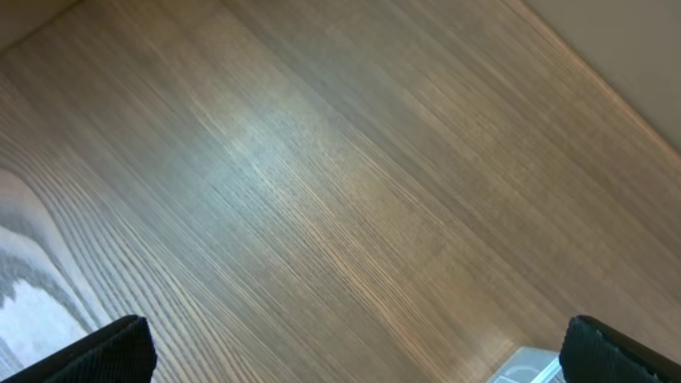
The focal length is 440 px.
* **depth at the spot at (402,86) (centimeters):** 49.1
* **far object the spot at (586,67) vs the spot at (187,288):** spot at (586,67)
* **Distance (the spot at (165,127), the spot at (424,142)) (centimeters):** 28.1
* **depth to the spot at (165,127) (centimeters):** 47.1
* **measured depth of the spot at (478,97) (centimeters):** 49.1
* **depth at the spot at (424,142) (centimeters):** 47.8
